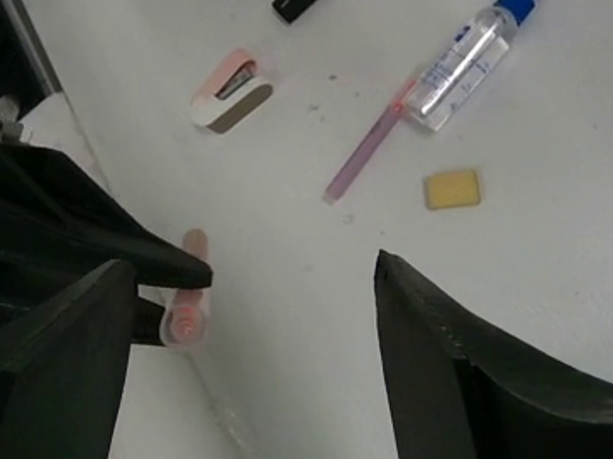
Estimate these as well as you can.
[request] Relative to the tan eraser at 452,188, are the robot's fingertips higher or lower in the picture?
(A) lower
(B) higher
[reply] A
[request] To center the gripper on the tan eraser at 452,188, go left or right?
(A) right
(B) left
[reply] A
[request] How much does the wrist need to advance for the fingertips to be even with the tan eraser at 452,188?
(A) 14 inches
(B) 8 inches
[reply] B
